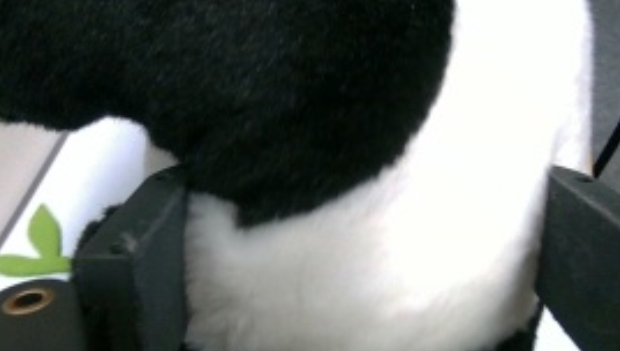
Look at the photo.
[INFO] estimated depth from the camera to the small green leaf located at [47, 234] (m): 0.251
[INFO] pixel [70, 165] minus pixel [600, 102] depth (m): -0.901
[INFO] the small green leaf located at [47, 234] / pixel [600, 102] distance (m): 1.251
